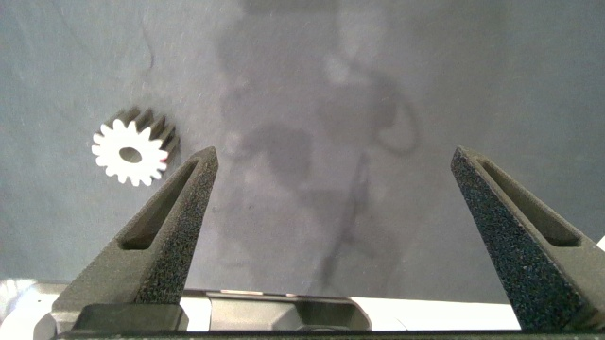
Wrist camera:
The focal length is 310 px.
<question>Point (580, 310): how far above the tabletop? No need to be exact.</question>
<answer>Its height is 18 centimeters.</answer>
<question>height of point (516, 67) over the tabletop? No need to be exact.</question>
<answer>It's 0 centimeters up.</answer>
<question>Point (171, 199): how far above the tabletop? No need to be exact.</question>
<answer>It's 14 centimeters up.</answer>
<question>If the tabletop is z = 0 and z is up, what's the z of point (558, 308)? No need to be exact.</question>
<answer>It's 18 centimeters up.</answer>
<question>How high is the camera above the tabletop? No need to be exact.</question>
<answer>The camera is at 22 centimeters.</answer>
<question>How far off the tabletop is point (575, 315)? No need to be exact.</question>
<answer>It's 18 centimeters up.</answer>
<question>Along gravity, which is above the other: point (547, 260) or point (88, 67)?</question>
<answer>Point (547, 260) is higher.</answer>
